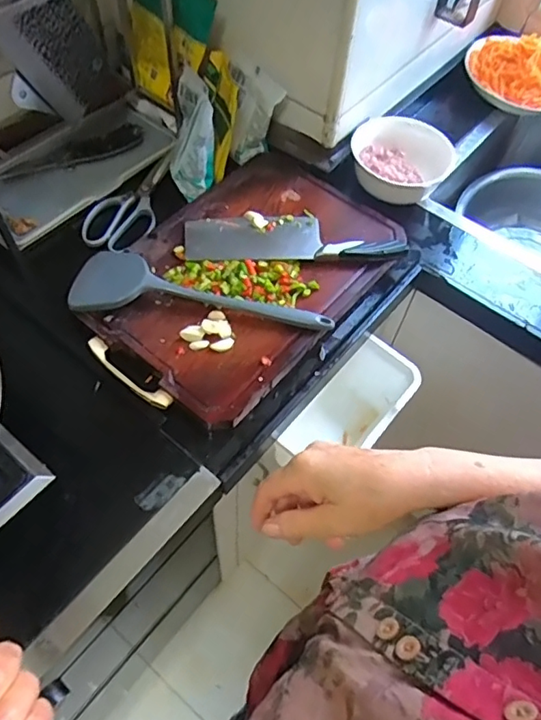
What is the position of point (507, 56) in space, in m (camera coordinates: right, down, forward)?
(0.416, -0.531, 0.958)

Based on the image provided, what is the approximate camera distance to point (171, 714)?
1.12m

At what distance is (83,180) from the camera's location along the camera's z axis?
83.6cm

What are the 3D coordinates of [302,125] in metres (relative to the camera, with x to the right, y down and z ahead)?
(0.046, -0.340, 0.795)

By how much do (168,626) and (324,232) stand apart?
0.88 metres

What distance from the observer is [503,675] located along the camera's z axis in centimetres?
23.3

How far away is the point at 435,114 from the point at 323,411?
0.62 meters

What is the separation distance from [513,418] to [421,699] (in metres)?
0.67

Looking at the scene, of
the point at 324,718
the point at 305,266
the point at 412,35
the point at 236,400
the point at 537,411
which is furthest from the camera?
the point at 412,35

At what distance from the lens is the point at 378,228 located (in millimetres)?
756

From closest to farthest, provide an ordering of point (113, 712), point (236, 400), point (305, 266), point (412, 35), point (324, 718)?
point (324, 718), point (236, 400), point (305, 266), point (412, 35), point (113, 712)

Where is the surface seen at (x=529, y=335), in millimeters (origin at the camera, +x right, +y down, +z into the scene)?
(342, -33, 719)

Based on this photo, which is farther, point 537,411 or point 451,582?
point 537,411

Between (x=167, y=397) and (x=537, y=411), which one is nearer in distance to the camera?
(x=167, y=397)

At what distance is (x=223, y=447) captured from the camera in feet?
1.99

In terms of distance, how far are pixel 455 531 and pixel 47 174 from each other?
2.506 ft

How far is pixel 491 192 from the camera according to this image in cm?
105.9

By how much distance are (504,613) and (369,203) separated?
2.102ft

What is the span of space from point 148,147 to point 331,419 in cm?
50.9

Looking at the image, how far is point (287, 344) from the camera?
2.105 ft

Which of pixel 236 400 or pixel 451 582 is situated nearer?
pixel 451 582

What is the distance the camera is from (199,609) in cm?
117.0

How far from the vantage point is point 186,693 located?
1.14 meters
